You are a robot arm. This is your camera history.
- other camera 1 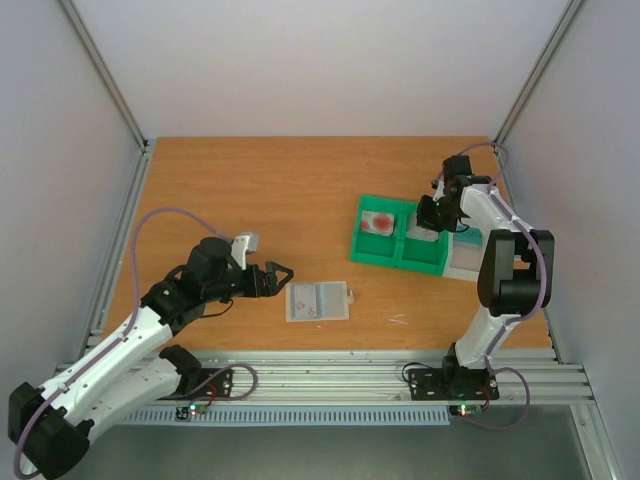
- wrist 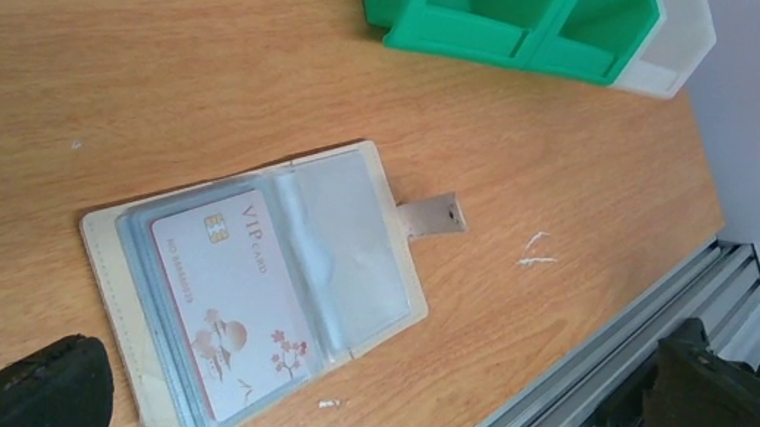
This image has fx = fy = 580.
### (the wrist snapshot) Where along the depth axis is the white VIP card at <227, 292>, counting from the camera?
Around 9.5 inches.

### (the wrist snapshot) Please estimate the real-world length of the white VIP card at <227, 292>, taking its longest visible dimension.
Around 3.4 inches.

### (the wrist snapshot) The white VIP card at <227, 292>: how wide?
Around 2.1 inches.

